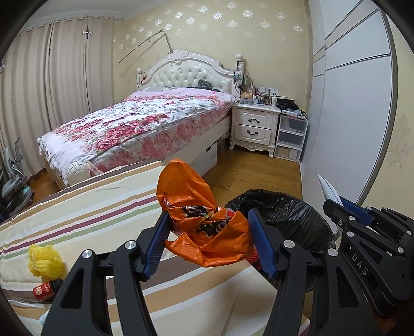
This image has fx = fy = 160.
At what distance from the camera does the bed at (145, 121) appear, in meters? 0.74
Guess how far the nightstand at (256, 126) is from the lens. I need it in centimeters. 163
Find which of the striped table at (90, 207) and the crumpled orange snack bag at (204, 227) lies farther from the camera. striped table
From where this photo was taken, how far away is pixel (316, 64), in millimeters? 1072
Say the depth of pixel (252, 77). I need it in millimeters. 1736
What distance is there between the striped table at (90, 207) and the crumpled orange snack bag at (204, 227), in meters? 0.27
